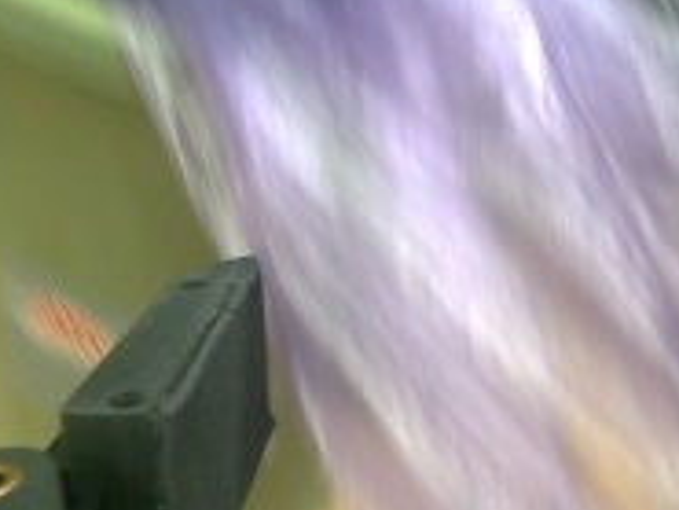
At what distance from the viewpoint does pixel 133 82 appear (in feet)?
0.455

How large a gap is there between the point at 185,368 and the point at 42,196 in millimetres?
114

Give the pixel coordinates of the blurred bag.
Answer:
[486,262]

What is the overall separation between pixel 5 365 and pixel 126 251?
0.068 meters

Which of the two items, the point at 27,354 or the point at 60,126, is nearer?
the point at 60,126

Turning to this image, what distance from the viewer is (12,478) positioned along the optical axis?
0.214ft

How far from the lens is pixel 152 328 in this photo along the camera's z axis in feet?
0.268

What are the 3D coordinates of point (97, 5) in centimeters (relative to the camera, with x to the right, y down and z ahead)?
(-3.9, -4.1, 13.7)

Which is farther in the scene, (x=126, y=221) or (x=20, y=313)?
(x=20, y=313)

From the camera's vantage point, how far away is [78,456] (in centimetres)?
6.8

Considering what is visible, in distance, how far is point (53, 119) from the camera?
0.517ft

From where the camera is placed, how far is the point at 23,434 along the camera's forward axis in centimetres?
24.0

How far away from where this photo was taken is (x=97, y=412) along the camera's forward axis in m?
0.067

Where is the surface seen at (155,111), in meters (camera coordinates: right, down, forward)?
(-0.030, -0.024, 0.138)

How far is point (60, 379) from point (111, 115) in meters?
0.088

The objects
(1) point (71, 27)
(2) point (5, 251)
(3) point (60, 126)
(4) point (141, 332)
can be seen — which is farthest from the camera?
(2) point (5, 251)

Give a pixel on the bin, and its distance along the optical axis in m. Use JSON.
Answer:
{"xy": [5, 174], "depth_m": 0.176}

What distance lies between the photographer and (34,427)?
0.232 meters
